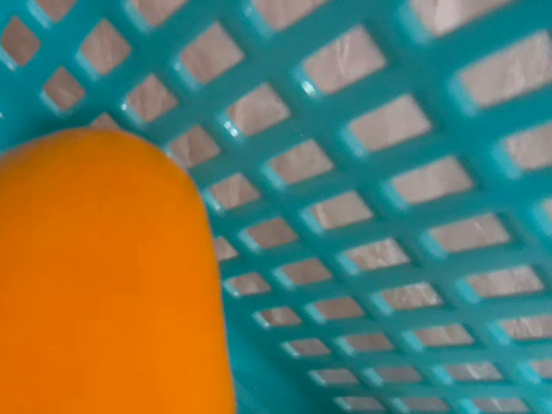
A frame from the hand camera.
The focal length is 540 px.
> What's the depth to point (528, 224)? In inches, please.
3 in
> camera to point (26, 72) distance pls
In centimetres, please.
9 cm
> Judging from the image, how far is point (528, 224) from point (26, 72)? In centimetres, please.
8 cm
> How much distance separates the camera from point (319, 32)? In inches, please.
3 in
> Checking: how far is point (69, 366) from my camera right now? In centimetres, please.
5 cm
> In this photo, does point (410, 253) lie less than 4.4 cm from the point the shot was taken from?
no
